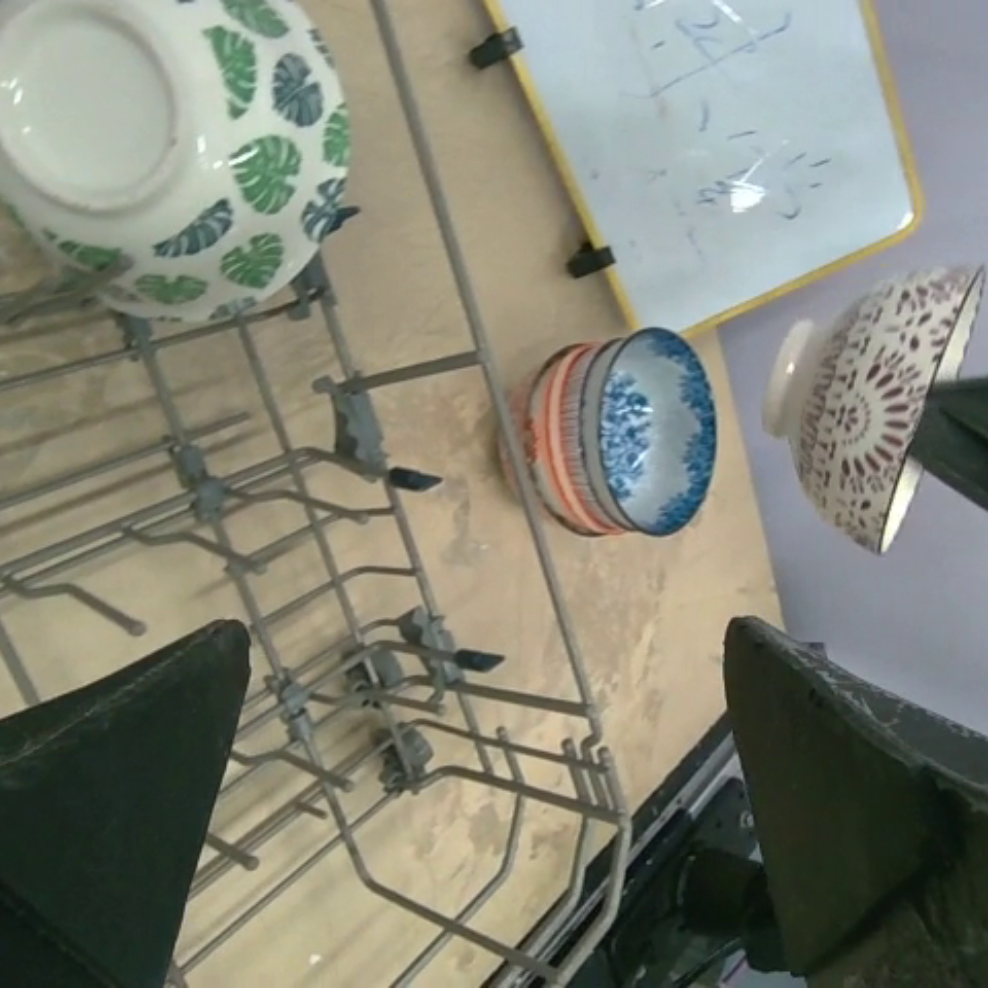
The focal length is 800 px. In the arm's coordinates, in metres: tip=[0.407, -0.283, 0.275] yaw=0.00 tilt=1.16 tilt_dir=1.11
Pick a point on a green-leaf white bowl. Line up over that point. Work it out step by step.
Green-leaf white bowl: pixel (163, 138)
Going straight down, the gripper lands at: (60, 621)
Offset right in the picture ≈ -0.025 m (measured in the arm's xy plane; from this camera angle, the point appears right of the landing spot)
Offset up in the picture ≈ 0.134 m
Picture right, in the arm's axes = (cos(yaw), sin(yaw)) = (cos(0.00), sin(0.00)) = (1.000, 0.000)
Picture up, in the arm's axes = (-sin(yaw), cos(yaw)) = (0.000, 1.000)
Move = offset right * picture right + offset up * picture up = -0.025 * (1.000, 0.000) + 0.134 * (0.000, 1.000) = (-0.025, 0.134) m
New position = tip + move = (0.407, -0.283) + (-0.025, 0.134) = (0.382, -0.149) m
Length of the move = sqrt((-0.025)^2 + 0.134^2) = 0.136 m
Lined up already (within 0.02 m)? 0.136 >= 0.02, so no
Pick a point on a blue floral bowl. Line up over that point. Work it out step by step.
Blue floral bowl: pixel (653, 412)
Going straight down, the gripper lands at: (60, 621)
Offset right in the picture ≈ 0.310 m
Offset up in the picture ≈ 0.129 m
Picture right, in the arm's axes = (cos(yaw), sin(yaw)) = (cos(0.00), sin(0.00)) = (1.000, 0.000)
Picture up, in the arm's axes = (-sin(yaw), cos(yaw)) = (0.000, 1.000)
Move = offset right * picture right + offset up * picture up = 0.310 * (1.000, 0.000) + 0.129 * (0.000, 1.000) = (0.310, 0.129) m
New position = tip + move = (0.407, -0.283) + (0.310, 0.129) = (0.717, -0.154) m
Length of the move = sqrt(0.310^2 + 0.129^2) = 0.336 m
Lined up already (within 0.02 m)? 0.336 >= 0.02, so no
